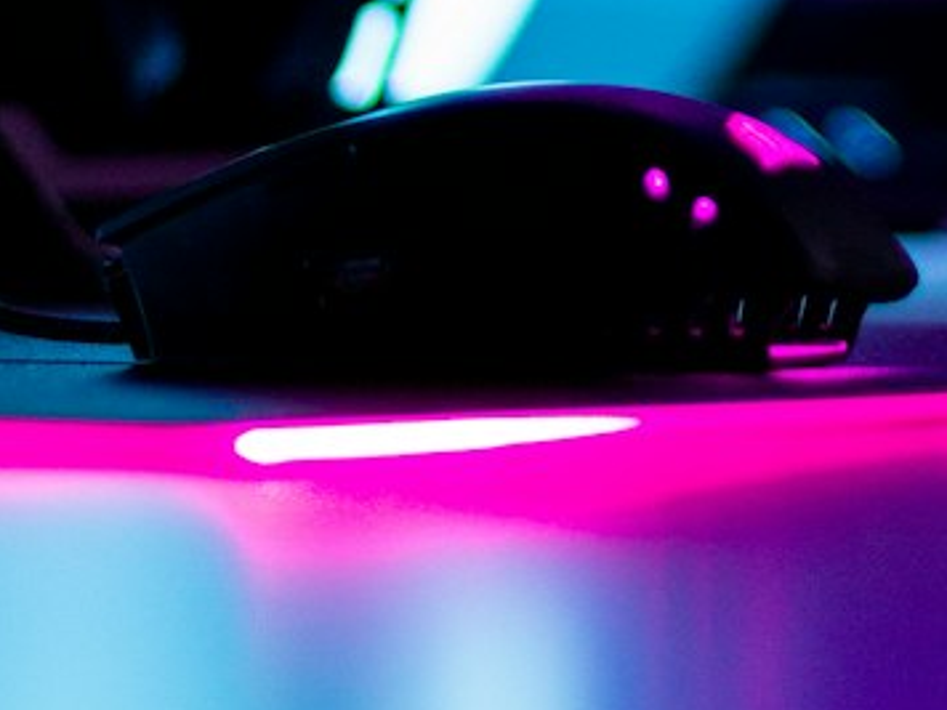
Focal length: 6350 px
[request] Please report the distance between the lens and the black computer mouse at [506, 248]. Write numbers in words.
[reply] eighty-nine centimetres
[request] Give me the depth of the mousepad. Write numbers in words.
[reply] eighty-nine centimetres
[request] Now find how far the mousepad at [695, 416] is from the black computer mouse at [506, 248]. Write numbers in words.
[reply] four centimetres
